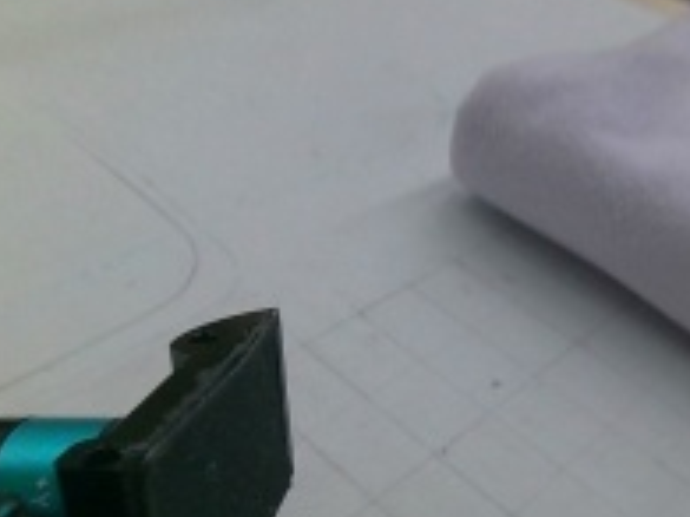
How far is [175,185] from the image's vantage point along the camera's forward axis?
261 millimetres

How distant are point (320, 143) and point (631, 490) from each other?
17.0 centimetres

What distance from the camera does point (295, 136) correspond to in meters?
0.291

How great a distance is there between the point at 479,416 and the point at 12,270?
0.130m

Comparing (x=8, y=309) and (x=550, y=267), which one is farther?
(x=550, y=267)

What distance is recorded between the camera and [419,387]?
0.195 metres

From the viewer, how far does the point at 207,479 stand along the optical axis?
7.7 cm

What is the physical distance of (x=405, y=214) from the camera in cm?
25.6

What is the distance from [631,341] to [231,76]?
0.195 meters

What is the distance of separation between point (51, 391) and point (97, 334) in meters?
0.020

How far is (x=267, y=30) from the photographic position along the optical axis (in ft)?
1.196

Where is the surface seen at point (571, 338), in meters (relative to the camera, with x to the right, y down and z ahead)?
(0.064, 0.023, 0.211)

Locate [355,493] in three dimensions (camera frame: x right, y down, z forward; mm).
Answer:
(2, 52, 169)

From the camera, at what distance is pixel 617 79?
0.764ft

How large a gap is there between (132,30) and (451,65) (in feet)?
0.443

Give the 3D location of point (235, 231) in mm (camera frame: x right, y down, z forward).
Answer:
(-32, -8, 244)

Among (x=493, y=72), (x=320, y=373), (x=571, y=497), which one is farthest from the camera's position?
(x=493, y=72)

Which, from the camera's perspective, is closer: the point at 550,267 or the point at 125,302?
the point at 125,302

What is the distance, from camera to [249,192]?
10.24 inches

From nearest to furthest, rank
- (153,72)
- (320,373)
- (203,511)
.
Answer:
1. (203,511)
2. (320,373)
3. (153,72)

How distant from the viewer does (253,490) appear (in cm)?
8.6

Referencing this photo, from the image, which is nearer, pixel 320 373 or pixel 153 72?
pixel 320 373

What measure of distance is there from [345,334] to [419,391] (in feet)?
0.090
